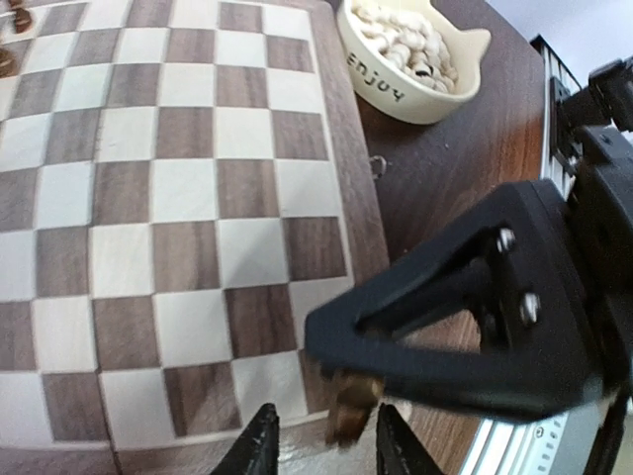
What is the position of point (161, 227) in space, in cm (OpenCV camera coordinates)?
(-7.1, -0.9, 13.2)

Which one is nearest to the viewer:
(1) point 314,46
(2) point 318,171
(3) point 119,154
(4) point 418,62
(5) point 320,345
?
(5) point 320,345

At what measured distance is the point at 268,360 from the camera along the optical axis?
0.136 metres

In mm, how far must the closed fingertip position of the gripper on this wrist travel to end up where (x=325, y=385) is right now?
51

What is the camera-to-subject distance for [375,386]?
8.6cm

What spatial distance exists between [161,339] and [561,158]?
0.433 metres

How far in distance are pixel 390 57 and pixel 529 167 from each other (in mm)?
193

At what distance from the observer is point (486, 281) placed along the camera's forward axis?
10.9cm

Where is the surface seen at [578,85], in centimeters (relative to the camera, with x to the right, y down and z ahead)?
(49.3, -31.6, 47.0)

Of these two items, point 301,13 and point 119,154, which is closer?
point 119,154

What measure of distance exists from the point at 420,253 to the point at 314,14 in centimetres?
19.9

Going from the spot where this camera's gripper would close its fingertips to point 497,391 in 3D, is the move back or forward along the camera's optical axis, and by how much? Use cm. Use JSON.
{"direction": "back", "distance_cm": 2.7}

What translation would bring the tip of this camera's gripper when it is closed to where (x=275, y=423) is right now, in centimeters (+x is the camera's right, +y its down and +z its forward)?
(-1.6, -0.2, -0.6)

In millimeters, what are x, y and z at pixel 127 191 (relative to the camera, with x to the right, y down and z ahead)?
(-88, -25, 128)

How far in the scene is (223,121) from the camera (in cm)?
15.4

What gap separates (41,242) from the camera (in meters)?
0.108

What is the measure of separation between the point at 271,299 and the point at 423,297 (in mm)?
67

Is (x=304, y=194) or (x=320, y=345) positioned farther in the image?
(x=304, y=194)

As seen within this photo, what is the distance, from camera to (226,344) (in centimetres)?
13.1

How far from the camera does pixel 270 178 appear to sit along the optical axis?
6.16 inches

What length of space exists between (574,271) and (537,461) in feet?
0.872

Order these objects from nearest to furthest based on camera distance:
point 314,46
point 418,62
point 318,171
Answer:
point 318,171, point 314,46, point 418,62

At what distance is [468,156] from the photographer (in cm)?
25.5

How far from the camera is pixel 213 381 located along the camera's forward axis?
125 mm

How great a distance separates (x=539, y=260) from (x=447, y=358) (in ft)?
0.113

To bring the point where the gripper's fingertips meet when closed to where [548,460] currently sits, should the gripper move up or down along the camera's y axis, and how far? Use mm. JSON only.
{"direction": "down", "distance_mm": 146}
